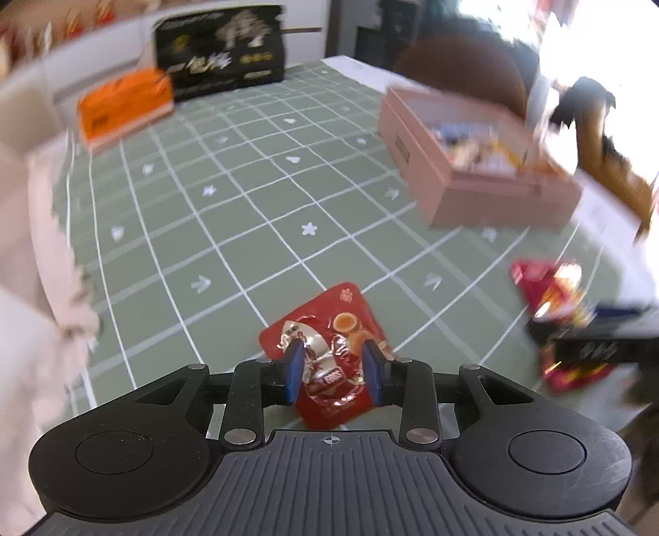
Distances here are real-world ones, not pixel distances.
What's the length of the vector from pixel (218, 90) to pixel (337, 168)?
The distance is about 32.8 cm.
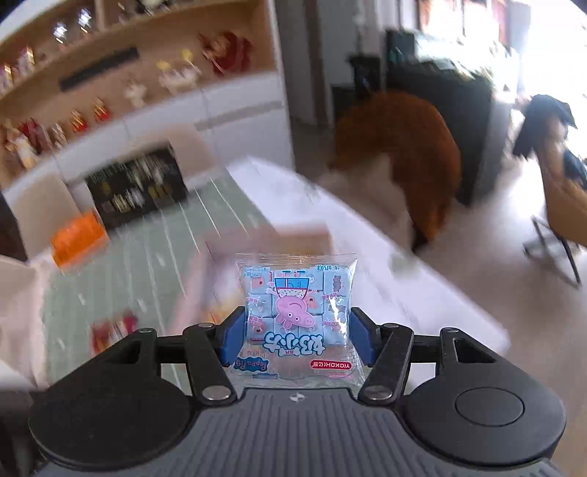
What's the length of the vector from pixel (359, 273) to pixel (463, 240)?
The distance is about 149.0 cm.
